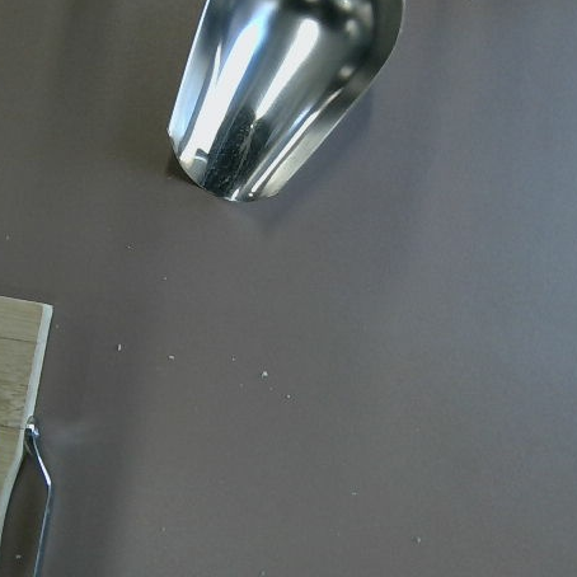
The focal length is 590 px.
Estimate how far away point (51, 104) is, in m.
0.33
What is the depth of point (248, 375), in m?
0.33
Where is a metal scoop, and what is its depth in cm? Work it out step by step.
Position in the image: (290, 74)
Endpoints: (192, 45), (357, 98)
Size in the image = √((357 - 192)² + (98 - 45)²) = 173 px
Actual size ≈ 8.9 cm
Depth = focal length × actual size / size in the image = 590 × 8.9 / 173 = 30.4 cm
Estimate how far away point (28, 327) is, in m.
0.31
